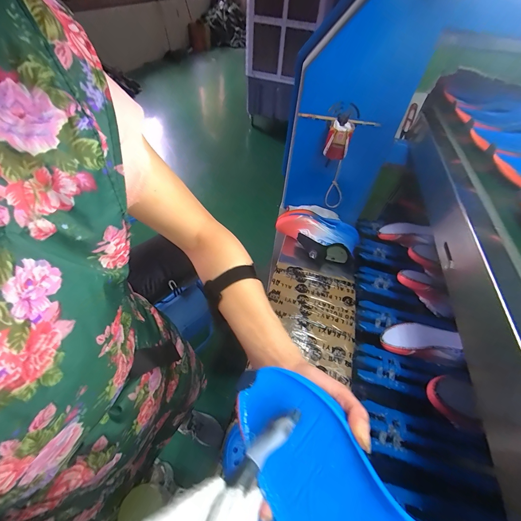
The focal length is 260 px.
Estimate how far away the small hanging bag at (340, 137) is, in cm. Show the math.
Endpoints: (349, 119), (336, 160)
Actual span ≈ 11.9 cm
Span in pixels = √((349 - 336)² + (160 - 119)²) = 43 px
Depth = focal length × actual span / span in pixels = 260 × 11.9 / 43 = 72.0 cm
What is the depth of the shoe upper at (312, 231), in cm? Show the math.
Endpoints: (285, 210), (352, 256)
Actual span ≈ 25.9 cm
Span in pixels = √((352 - 285)² + (256 - 210)²) = 81 px
Depth = focal length × actual span / span in pixels = 260 × 25.9 / 81 = 83.1 cm
